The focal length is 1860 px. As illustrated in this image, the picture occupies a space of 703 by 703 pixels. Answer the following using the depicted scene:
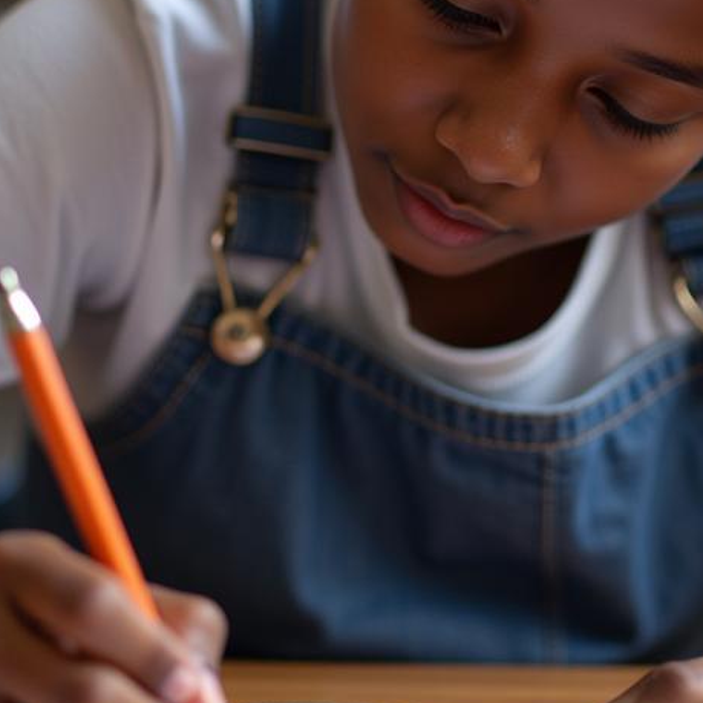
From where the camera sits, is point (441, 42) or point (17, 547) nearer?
point (17, 547)

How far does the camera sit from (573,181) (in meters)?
0.81

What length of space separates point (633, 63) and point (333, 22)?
266mm

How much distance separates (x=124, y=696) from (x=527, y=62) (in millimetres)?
319

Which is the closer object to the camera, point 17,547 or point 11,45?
point 17,547

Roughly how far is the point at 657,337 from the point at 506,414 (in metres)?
0.11

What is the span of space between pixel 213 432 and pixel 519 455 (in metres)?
0.16

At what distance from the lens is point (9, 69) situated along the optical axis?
94 cm

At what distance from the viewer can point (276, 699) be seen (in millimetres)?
827

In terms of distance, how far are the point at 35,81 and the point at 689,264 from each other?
36cm

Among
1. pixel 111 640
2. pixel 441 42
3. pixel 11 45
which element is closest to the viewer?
pixel 111 640

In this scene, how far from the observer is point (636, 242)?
102cm

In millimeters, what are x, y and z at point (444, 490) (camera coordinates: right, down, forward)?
(49, 72, 970)

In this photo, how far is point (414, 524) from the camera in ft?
3.26

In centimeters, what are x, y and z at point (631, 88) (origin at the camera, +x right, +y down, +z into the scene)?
(12, -11, 77)

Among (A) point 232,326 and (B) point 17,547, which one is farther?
(A) point 232,326

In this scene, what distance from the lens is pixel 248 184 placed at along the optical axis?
983 mm

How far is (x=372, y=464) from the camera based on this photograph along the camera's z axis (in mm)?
986

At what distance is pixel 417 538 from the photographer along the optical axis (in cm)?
100

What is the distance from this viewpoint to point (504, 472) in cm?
97

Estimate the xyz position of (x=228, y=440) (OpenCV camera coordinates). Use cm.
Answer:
(-6, 5, 99)

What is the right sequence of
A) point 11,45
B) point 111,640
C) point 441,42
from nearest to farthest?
point 111,640 → point 441,42 → point 11,45

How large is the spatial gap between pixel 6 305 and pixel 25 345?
0.01 m
